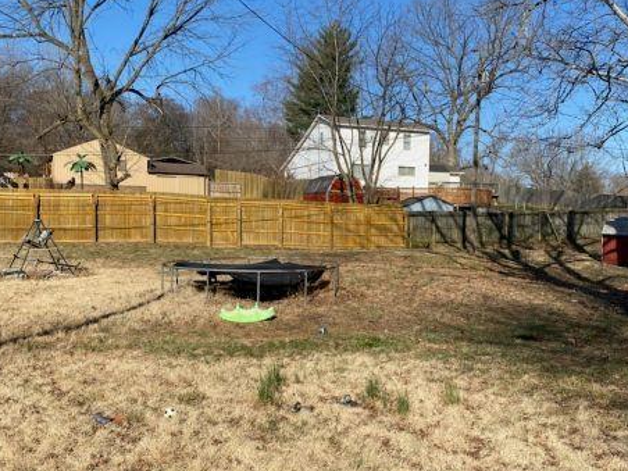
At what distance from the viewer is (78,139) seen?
63.5m

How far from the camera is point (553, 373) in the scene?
6421 mm

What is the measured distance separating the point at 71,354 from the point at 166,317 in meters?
2.45

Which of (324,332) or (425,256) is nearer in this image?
(324,332)

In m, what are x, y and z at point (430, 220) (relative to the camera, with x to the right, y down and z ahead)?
(4.68, -0.62, 25.49)

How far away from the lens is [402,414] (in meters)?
5.25

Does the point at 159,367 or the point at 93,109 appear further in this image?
the point at 93,109

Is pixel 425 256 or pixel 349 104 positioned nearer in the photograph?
pixel 425 256

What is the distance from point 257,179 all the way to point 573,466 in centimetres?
3980

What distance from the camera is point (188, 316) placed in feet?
32.5

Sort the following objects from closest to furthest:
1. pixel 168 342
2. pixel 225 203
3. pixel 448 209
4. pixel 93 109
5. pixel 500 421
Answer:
pixel 500 421 → pixel 168 342 → pixel 225 203 → pixel 93 109 → pixel 448 209

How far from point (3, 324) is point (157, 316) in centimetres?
201

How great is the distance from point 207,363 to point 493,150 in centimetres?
2111

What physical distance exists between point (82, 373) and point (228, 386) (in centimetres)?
155

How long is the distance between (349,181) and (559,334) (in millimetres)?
24199

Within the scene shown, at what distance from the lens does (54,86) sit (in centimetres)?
4242

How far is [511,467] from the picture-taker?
163 inches

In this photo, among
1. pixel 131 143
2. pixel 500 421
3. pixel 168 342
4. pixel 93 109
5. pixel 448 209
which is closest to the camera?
pixel 500 421

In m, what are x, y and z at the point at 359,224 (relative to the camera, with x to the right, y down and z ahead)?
(1.74, -0.43, 24.38)

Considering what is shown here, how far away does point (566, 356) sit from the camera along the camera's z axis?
7.30m

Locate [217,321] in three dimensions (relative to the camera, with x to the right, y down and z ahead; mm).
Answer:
(-1417, 1274, 9614)

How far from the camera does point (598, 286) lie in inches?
603

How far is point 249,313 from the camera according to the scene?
32.2ft
